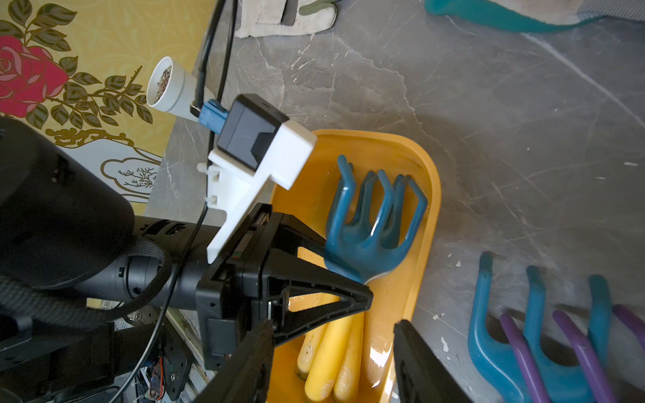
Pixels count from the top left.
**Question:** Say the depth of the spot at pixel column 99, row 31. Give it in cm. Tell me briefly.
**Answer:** The spot at pixel column 99, row 31 appears at a camera distance of 47.3 cm.

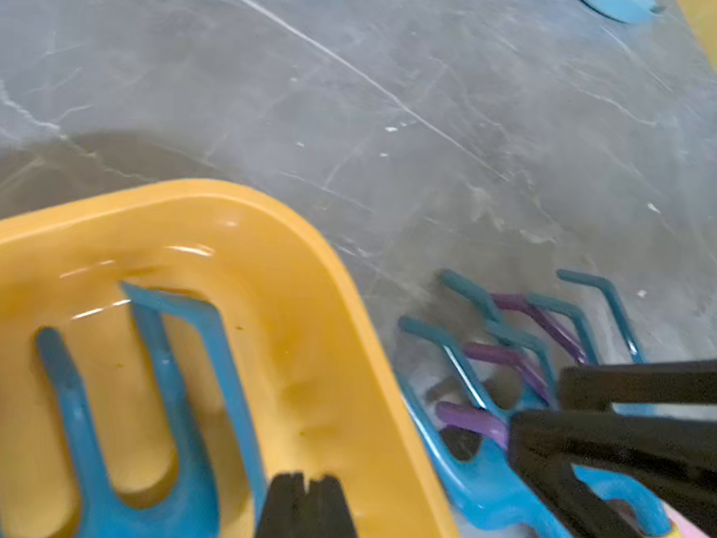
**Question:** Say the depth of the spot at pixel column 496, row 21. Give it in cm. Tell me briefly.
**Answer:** The spot at pixel column 496, row 21 appears at a camera distance of 36.6 cm.

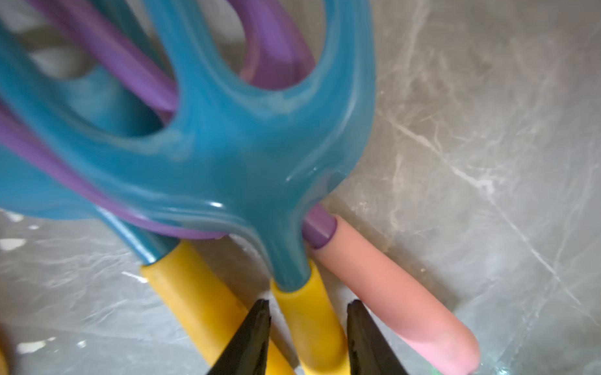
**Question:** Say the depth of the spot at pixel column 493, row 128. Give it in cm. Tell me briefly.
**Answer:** The spot at pixel column 493, row 128 appears at a camera distance of 9.1 cm.

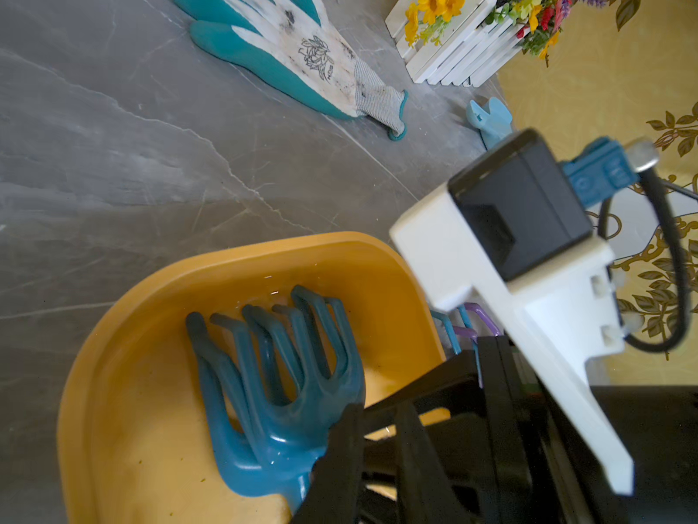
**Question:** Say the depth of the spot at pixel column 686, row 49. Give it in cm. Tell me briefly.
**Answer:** The spot at pixel column 686, row 49 appears at a camera distance of 40.5 cm.

